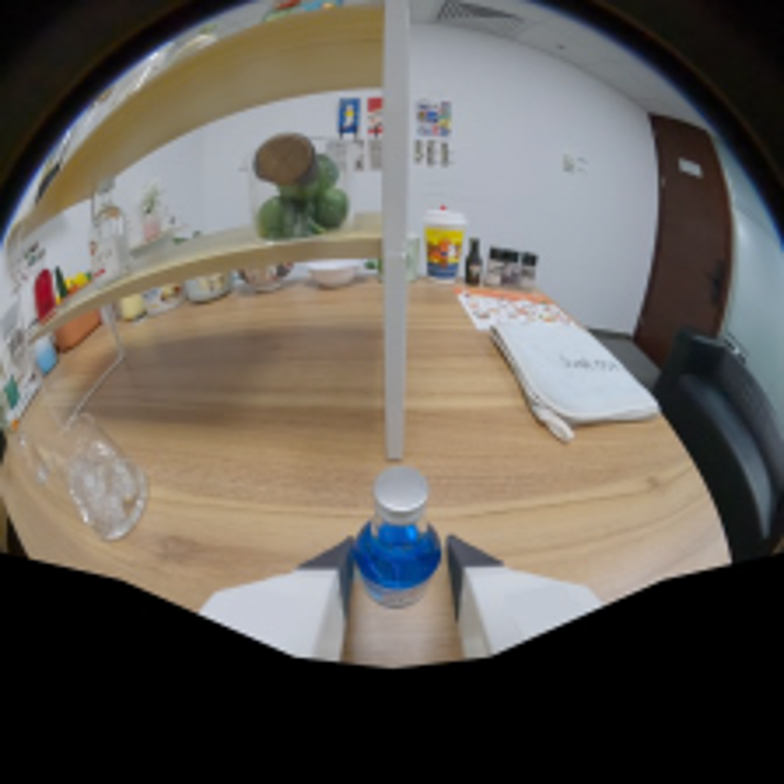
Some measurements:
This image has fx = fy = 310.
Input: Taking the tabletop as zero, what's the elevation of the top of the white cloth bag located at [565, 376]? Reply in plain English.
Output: The top of the white cloth bag located at [565, 376] is 2.3 centimetres above the tabletop.
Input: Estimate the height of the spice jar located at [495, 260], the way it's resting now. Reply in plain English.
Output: In this pose, the height of the spice jar located at [495, 260] is 7.7 centimetres.
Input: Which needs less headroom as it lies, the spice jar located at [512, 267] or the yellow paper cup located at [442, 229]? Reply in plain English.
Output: The one that's less tall is the spice jar.
